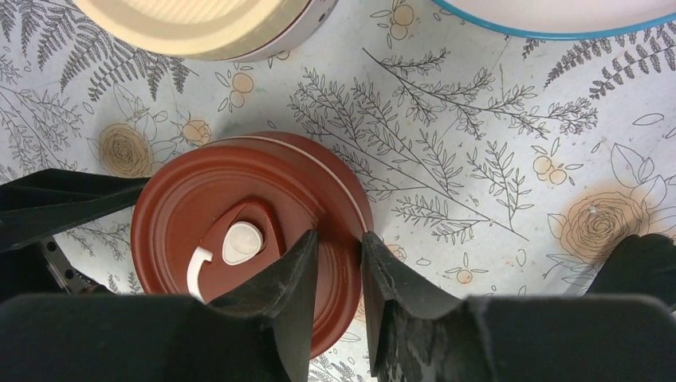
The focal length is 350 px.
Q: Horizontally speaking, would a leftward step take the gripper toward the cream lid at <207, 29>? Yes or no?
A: yes
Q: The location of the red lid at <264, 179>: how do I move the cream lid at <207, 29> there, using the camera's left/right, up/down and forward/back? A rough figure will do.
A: right 18 millimetres, down 55 millimetres, forward 15 millimetres
